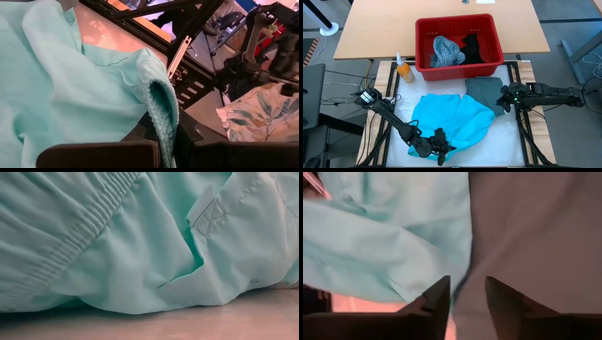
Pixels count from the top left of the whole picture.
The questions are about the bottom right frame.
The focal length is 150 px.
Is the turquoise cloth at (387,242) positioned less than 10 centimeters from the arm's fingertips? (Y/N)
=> N
